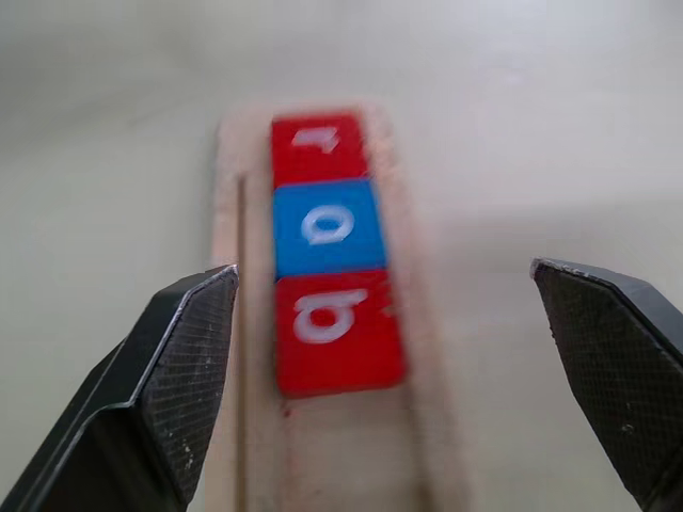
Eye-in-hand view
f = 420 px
**Question:** Does a 13 millimeters opening suffice to grasp the red block located at (337, 325) across its width?
**Answer:** No.

